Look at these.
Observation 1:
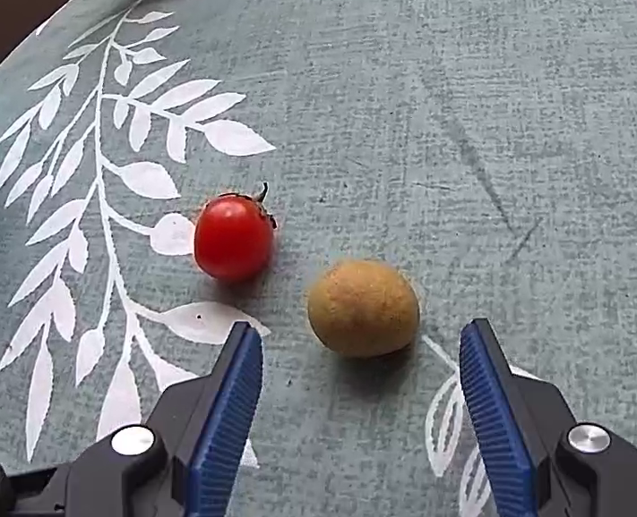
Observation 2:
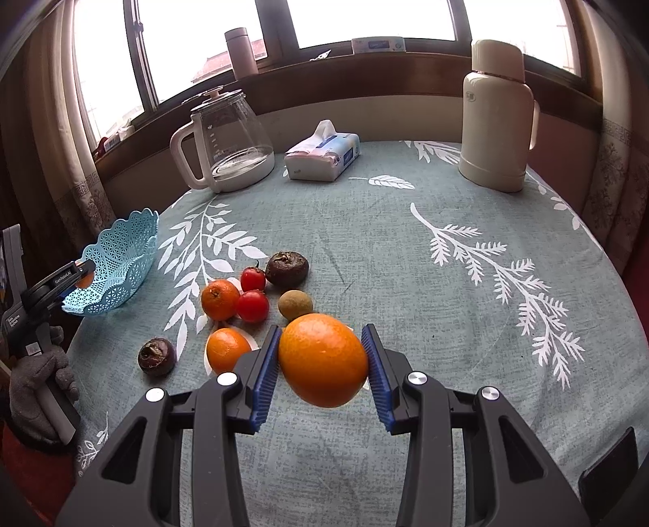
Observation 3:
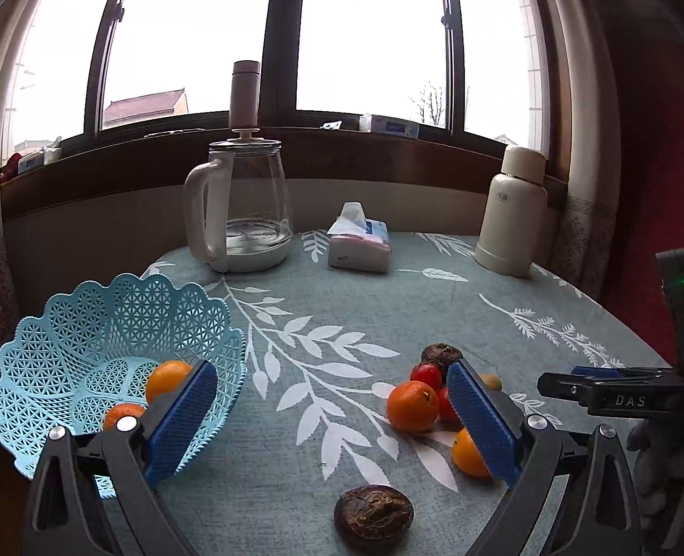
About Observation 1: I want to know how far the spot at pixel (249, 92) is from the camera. about 244mm
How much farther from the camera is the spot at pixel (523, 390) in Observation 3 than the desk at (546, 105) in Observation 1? 44mm
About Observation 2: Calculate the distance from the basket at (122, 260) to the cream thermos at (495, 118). about 641mm
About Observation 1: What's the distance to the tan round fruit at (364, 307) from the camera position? about 138mm
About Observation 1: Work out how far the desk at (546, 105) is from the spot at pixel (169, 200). about 151mm
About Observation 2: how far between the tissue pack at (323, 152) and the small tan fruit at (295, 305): about 279mm
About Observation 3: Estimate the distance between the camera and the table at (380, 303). about 345mm
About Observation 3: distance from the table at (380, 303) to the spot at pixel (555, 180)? about 948mm
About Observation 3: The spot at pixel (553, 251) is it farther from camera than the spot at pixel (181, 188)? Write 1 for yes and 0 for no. 1
